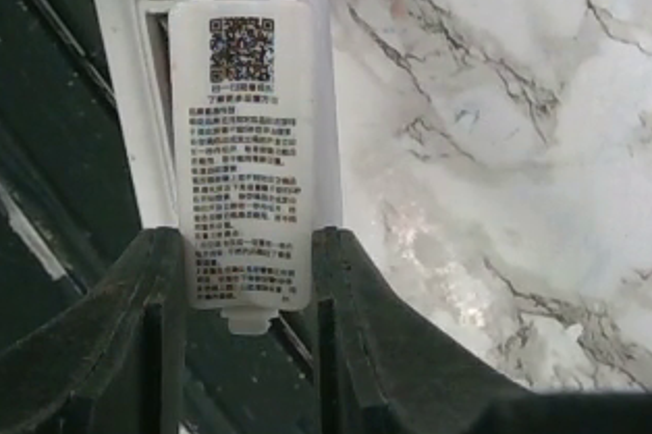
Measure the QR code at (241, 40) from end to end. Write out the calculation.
Real size ~ 1.0 cm
Edge pixels: (241, 17), (241, 79)
Size in the image = 79 - 17 = 62 px
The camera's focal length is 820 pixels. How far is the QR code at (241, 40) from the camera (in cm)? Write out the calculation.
Depth = focal length * real size / size in the image = 820 * 1.0 / 62 = 13.2 cm
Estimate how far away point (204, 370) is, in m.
0.357
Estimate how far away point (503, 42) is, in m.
0.304
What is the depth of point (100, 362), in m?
0.083
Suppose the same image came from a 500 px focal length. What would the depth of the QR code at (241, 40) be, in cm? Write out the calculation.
Depth = focal length * real size / size in the image = 500 * 1.0 / 62 = 8.1 cm
